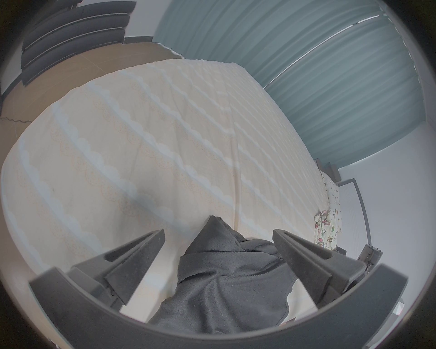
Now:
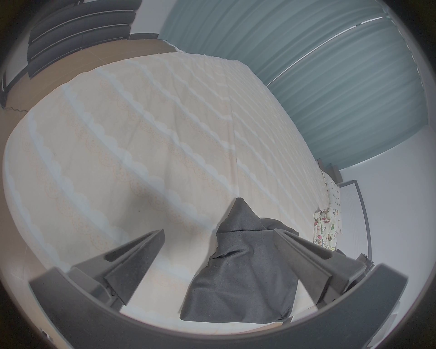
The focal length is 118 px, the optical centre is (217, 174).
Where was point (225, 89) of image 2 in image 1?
[225, 97]
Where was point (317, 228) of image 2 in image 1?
[318, 231]
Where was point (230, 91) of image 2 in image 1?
[230, 99]
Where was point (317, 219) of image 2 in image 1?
[317, 222]
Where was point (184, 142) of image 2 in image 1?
[188, 165]
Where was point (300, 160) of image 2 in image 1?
[299, 164]
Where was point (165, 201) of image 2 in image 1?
[175, 230]
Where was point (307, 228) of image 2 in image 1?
[308, 232]
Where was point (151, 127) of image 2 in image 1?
[153, 151]
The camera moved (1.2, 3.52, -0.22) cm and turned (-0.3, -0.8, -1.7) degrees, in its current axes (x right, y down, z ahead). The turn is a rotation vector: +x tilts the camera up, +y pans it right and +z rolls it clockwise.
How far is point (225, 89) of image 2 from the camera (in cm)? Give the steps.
Match in image 1: (225, 97)
Lens distortion: too large to triangulate
Depth: about 33.8 cm
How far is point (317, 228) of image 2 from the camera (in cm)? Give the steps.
Match in image 1: (318, 231)
Lens distortion: too large to triangulate
Depth: about 45.2 cm
